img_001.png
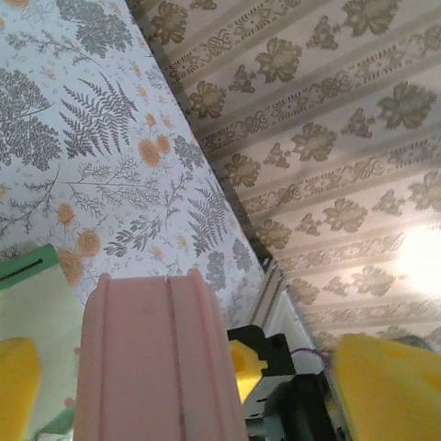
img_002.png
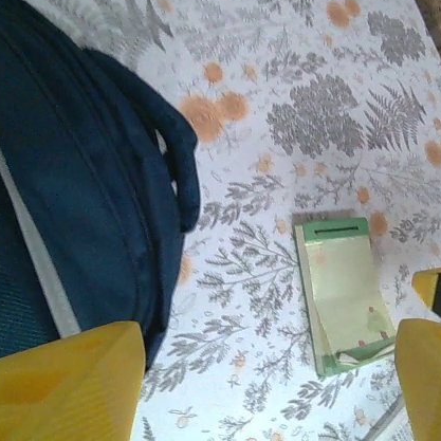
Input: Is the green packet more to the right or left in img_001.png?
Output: left
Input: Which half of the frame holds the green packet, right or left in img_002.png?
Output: right
